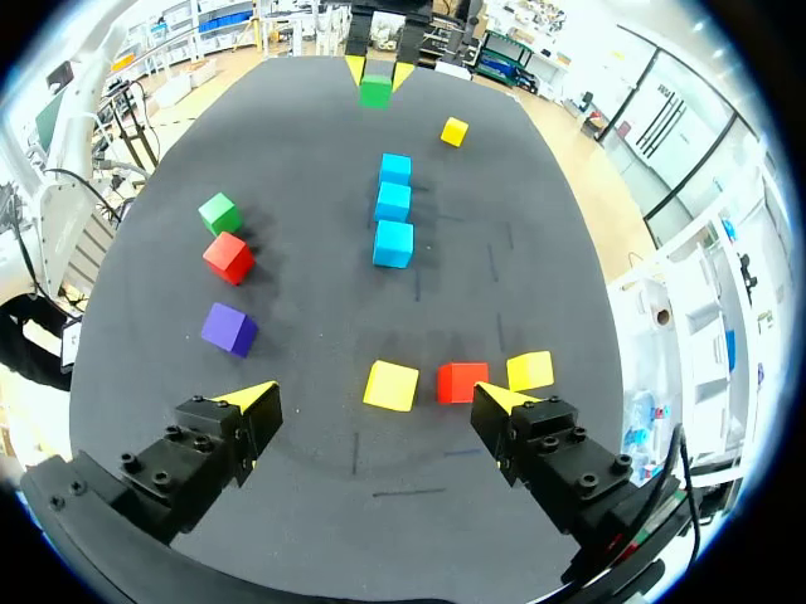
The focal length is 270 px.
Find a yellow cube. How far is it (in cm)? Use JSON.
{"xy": [393, 383], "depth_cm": 17.3}
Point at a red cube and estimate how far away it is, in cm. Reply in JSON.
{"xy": [228, 254], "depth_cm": 18.8}
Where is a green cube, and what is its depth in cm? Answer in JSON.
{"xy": [219, 213], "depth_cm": 20.2}
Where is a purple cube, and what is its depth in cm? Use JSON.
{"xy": [231, 330], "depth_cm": 16.6}
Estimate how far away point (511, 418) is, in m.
0.071
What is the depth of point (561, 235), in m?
0.309
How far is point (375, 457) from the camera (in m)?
0.176
